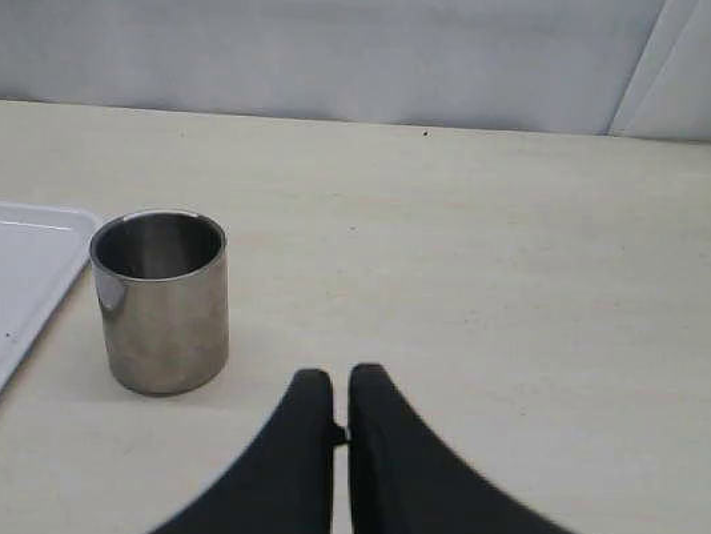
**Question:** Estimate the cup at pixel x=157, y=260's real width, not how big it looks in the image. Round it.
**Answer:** 0.07 m or so.

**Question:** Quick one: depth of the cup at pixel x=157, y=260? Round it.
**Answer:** It's roughly 0.40 m from the lens.

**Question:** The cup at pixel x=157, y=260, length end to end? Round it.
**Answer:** 0.11 m.

